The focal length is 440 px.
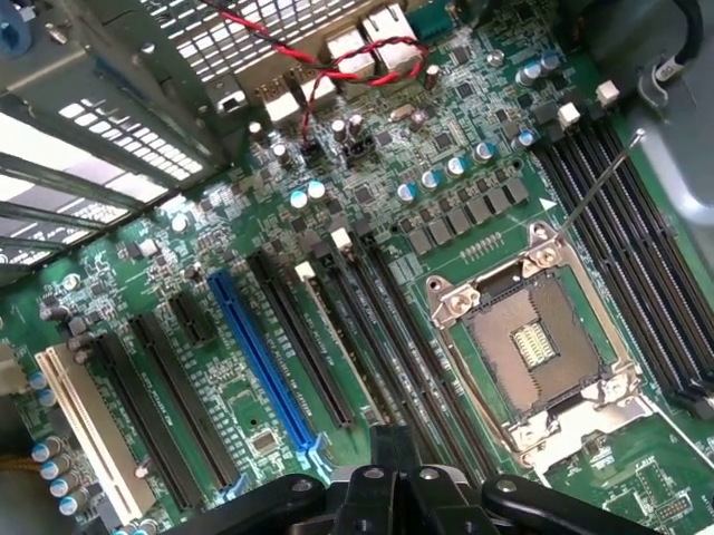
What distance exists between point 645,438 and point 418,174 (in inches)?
6.60

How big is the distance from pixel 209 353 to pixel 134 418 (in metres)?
0.043

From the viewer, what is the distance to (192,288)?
20.9 centimetres

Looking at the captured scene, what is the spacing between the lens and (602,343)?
0.210 meters

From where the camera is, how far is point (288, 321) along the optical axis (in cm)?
20.3

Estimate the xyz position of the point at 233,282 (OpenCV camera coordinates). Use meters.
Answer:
(-0.058, 0.005, 0.206)

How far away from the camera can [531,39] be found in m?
0.211

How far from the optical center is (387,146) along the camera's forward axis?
0.691 ft

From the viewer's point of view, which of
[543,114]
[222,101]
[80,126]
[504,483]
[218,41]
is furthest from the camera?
[543,114]

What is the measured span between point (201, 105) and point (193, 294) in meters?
0.086

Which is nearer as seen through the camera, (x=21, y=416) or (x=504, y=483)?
(x=504, y=483)

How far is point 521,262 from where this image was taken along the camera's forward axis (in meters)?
0.209

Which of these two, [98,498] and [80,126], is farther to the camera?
[98,498]

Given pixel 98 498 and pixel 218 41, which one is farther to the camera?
pixel 98 498

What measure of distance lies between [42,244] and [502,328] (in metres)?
0.210

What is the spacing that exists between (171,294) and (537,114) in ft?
0.633

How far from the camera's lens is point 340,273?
205 mm

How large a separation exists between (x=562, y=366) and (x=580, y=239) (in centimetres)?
6.2

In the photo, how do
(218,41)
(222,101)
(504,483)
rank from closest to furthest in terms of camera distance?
(504,483) → (218,41) → (222,101)

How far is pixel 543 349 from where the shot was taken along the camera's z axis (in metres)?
0.210

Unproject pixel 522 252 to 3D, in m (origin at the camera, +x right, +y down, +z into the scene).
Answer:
(0.078, -0.009, 0.205)

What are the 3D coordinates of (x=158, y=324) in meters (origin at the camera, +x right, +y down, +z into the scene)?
(-0.094, 0.025, 0.208)

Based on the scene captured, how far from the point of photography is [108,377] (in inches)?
7.79
